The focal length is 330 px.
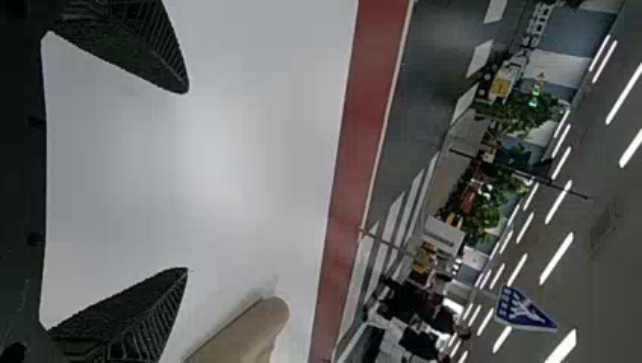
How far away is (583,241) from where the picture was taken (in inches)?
207.00

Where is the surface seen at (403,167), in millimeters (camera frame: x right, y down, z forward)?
(1152, -183, 4597)

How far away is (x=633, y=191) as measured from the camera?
4323mm

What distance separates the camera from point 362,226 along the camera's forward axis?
3.89m

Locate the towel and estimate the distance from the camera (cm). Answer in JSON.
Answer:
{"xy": [247, 333], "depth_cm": 46.2}

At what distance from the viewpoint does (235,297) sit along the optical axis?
482 mm

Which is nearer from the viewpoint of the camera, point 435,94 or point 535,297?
point 435,94

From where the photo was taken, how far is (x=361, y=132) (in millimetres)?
2789

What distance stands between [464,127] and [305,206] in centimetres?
816.4

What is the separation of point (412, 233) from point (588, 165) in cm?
392.0

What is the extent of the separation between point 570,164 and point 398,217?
604.0 centimetres

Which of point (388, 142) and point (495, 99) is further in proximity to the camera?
point (495, 99)

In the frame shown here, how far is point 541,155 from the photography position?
42.192 ft

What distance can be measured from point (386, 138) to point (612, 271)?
10.781 ft

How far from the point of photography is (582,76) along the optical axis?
40.795 feet

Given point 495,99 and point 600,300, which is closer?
point 600,300

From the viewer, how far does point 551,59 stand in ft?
42.01

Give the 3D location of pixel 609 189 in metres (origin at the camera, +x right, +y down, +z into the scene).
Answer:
(4.571, 0.154, 5.145)
